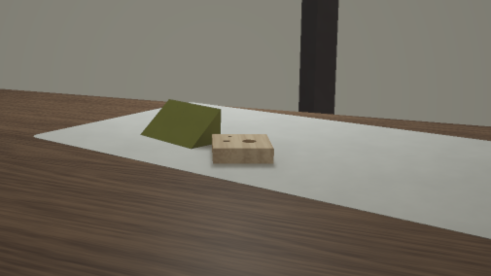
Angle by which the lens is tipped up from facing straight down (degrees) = 77
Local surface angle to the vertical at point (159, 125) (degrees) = 49
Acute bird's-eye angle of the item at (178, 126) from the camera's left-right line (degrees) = 43
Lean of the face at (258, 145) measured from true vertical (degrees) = 88
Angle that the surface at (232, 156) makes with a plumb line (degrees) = 0
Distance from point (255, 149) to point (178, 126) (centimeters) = 14
